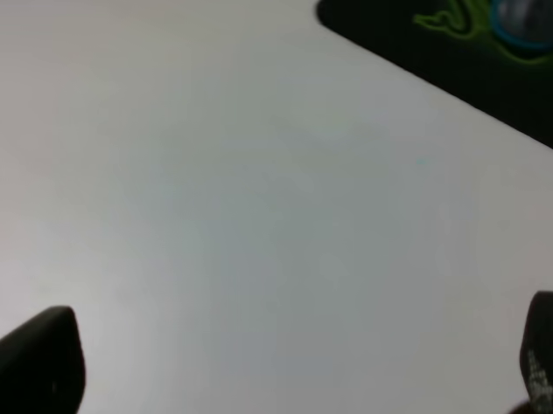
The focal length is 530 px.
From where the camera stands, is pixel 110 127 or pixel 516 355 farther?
pixel 110 127

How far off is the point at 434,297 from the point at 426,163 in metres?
0.099

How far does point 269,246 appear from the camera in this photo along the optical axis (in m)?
0.353

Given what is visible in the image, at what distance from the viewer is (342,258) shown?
0.352m

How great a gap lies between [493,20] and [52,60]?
348 mm

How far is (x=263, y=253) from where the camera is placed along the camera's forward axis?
1.149 ft

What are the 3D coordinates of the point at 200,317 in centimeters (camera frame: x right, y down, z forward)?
(-4.7, 6.9, 33.1)

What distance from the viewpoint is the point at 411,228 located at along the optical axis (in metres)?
0.365

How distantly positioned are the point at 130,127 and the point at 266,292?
6.07 inches

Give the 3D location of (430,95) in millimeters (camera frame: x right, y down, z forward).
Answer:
(119, -86, 409)

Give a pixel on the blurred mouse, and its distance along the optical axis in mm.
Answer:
[527,18], 420 mm

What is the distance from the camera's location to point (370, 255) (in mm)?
355

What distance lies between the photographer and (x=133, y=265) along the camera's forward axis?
0.342m

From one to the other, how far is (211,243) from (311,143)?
104 mm

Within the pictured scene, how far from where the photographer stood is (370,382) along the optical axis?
32.2 centimetres

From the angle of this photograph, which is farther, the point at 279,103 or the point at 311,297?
the point at 279,103

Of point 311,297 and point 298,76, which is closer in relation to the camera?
point 311,297

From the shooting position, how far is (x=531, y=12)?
0.417 meters
